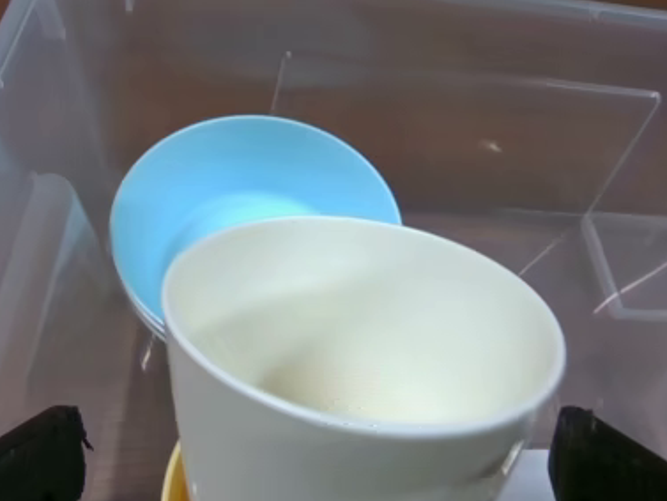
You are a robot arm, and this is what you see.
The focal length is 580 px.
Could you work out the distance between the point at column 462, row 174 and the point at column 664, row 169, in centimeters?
I get 11.6 cm.
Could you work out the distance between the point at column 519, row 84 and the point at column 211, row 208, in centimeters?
I get 16.0 cm.
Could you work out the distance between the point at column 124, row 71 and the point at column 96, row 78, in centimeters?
I get 1.4 cm.
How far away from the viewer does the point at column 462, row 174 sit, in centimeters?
It's 32.4 cm away.
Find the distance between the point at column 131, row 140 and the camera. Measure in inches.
Roughly 11.2 in.
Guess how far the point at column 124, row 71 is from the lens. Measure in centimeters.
Approximately 25.5 cm.
